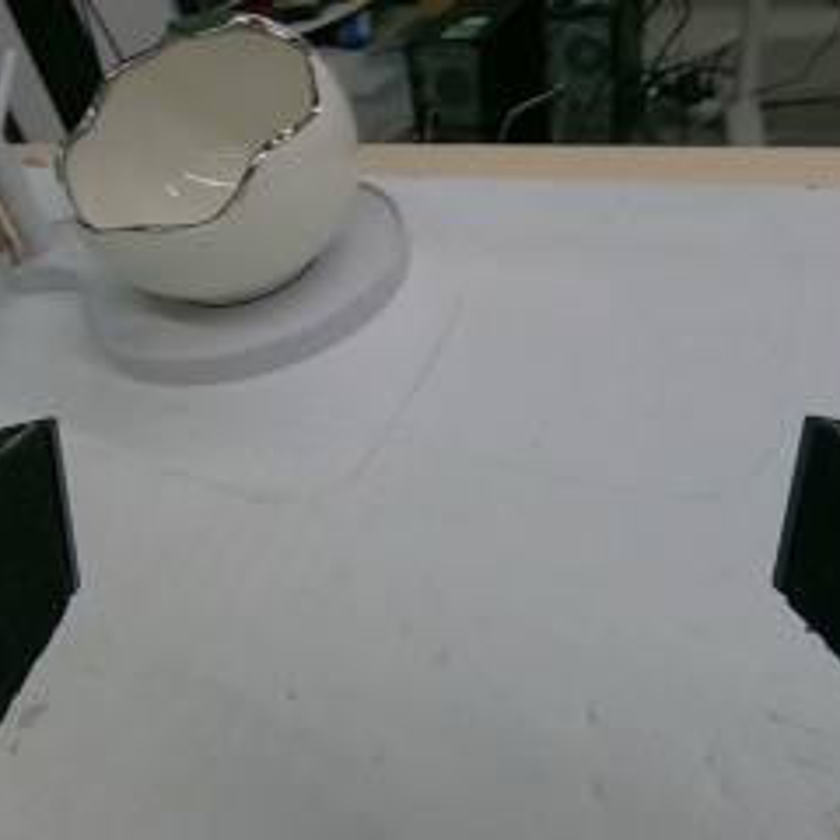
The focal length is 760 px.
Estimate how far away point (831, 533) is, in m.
0.084
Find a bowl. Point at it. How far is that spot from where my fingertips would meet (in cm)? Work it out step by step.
Where the fingertips would meet: pixel (403, 463), depth ~ 11.2 cm
Bowl: pixel (204, 162), depth ~ 38.9 cm
Ahead = object depth - fingertip depth = 38.9 - 11.2 = 27.7 cm
Right of the fingertips ~ -8.0 cm
Down from the fingertips ~ -13.8 cm
Distance = sqrt(ahead**2 + right**2 + down**2) = sqrt(27.7**2 + (-8.0)**2 + (-13.8)**2) = 32.0 cm
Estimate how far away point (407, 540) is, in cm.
25.2
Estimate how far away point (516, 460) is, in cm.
26.8
